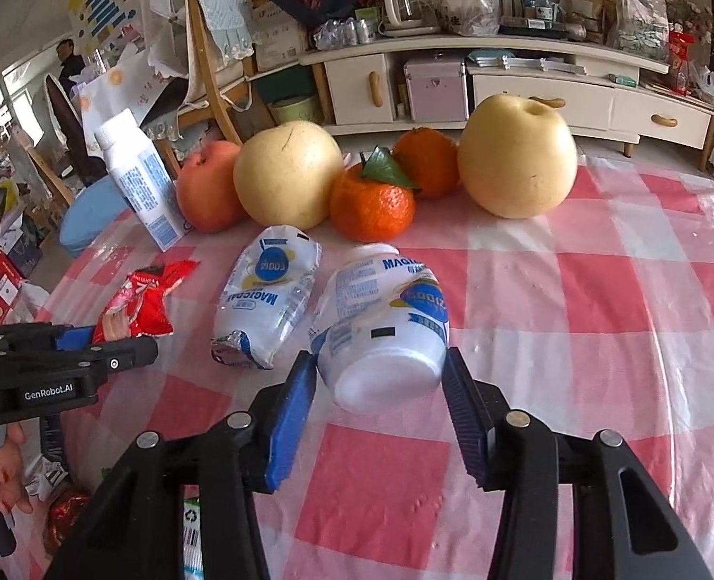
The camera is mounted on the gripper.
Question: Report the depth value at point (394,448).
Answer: around 124mm

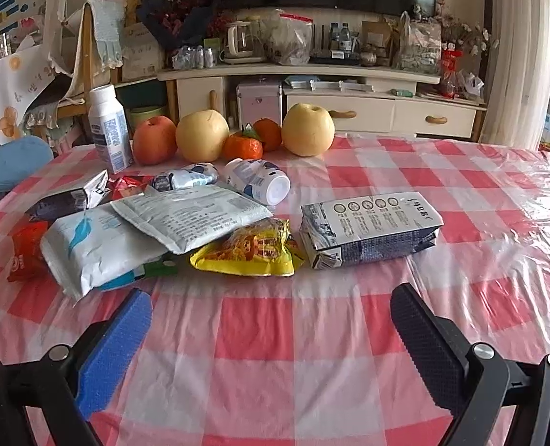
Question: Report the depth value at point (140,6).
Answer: around 1132mm

